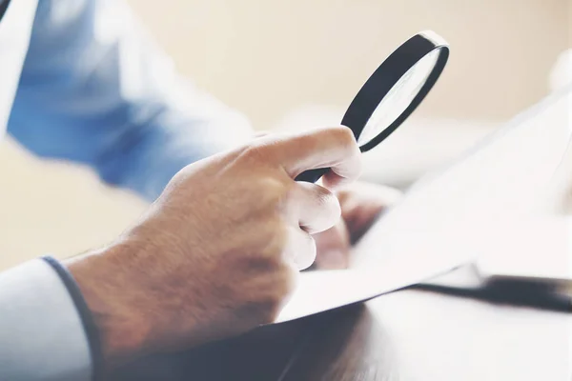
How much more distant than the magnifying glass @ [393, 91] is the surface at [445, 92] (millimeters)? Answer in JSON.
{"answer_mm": 218}
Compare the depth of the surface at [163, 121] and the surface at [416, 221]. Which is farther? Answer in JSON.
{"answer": "surface at [163, 121]"}
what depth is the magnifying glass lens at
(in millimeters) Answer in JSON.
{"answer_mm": 503}
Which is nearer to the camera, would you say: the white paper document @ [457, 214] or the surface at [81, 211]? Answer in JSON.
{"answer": "white paper document @ [457, 214]"}
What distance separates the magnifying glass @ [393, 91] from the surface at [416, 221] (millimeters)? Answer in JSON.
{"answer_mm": 98}
